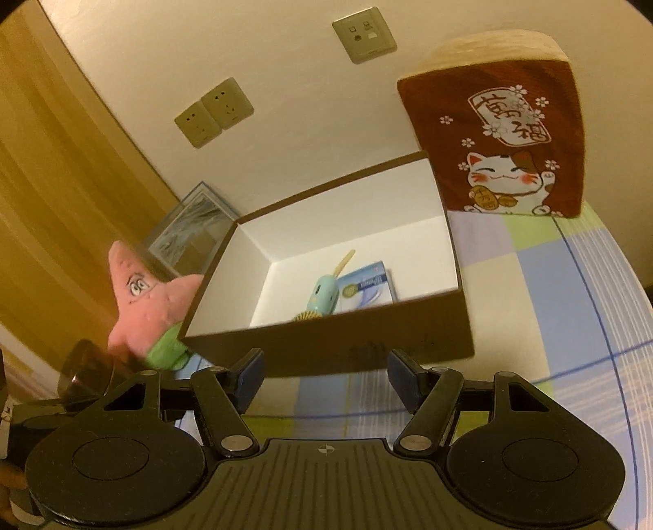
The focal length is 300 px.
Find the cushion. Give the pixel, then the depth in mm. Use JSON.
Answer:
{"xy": [502, 143], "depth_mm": 305}

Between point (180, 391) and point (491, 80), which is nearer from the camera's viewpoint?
point (180, 391)

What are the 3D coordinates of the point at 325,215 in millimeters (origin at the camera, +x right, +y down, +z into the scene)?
(-1, -106, 477)

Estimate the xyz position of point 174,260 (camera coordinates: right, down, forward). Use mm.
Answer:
(-324, -45, 593)

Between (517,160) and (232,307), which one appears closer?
(517,160)

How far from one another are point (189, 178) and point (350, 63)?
1.470 feet

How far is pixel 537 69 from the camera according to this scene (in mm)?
199

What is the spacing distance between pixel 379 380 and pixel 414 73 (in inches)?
14.62

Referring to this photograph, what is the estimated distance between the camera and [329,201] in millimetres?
456

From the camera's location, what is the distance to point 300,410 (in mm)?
348

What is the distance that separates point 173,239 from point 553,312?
0.677 m

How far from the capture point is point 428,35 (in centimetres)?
36.8

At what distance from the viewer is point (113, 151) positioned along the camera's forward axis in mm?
516

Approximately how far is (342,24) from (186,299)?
1.814ft

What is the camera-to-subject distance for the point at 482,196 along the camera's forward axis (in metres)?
0.384

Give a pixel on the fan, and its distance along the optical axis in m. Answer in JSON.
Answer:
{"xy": [325, 296], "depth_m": 0.408}

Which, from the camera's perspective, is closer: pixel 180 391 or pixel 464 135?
pixel 180 391

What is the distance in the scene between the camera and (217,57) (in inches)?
17.13

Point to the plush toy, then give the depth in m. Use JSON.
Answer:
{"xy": [151, 298], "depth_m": 0.456}

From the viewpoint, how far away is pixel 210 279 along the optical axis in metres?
0.439
